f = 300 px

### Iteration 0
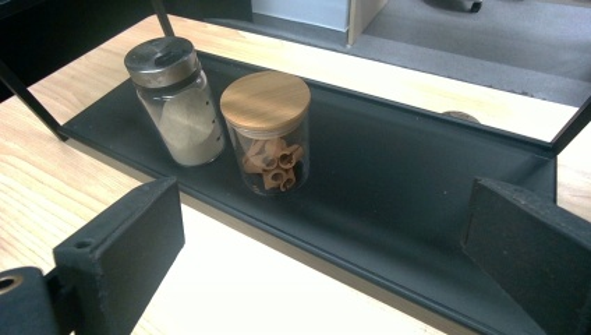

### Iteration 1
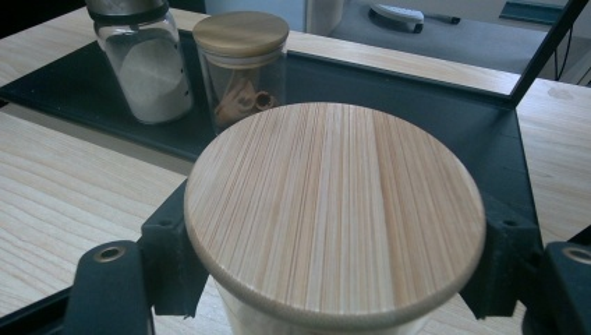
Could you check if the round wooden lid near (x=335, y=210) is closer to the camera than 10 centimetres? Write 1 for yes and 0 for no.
1
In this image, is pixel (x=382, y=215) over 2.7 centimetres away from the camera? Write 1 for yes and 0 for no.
1
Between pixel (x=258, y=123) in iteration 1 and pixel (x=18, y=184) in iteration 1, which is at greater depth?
Pixel (x=18, y=184) in iteration 1
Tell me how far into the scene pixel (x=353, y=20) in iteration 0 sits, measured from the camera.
Roughly 149.6 centimetres
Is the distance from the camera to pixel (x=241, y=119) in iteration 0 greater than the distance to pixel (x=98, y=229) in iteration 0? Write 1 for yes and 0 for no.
1
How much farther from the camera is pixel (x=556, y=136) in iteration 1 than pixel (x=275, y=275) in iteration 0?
5.0 centimetres
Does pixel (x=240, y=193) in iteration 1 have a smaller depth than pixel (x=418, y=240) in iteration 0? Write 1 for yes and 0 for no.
1
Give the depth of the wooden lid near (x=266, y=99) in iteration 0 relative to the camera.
Roughly 21.8 centimetres
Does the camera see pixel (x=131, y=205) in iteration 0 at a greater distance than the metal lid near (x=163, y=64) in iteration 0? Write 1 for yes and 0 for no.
0
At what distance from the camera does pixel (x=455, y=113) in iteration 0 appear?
Roughly 34.0 centimetres
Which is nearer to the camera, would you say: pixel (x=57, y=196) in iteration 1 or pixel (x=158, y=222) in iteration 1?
Pixel (x=158, y=222) in iteration 1
